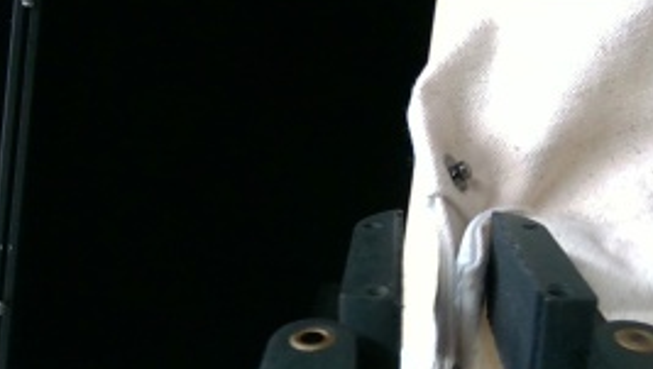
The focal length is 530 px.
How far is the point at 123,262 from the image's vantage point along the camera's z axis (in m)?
1.102

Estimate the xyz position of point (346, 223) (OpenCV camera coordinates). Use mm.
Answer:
(51, 96, 1290)

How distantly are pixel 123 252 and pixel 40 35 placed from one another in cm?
41.5

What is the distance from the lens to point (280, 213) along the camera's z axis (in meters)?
1.226

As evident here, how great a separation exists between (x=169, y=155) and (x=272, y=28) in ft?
1.147

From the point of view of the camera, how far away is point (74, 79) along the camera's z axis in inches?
41.28

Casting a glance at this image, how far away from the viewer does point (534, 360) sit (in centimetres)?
7.0

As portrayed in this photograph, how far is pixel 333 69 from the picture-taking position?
1.261 m

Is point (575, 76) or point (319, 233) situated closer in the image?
point (575, 76)

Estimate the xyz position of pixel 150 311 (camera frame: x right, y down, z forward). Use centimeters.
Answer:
(-35.5, 26.3, 112.9)

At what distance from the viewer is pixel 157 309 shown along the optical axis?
44.68 inches

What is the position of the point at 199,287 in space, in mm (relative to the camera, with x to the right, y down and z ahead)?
(-266, 221, 1165)

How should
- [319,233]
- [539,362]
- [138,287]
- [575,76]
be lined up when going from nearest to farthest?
[539,362], [575,76], [138,287], [319,233]

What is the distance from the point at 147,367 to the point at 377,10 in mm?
951

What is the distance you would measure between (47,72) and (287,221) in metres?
0.531

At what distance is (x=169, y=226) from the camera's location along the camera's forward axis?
1136 millimetres

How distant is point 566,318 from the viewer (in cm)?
6.7

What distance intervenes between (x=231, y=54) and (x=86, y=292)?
551mm

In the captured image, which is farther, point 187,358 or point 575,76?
point 187,358

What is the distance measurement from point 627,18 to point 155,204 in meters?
1.090

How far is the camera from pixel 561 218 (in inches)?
5.23

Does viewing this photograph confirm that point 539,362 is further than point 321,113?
No

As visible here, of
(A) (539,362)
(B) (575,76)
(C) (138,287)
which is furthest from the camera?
(C) (138,287)
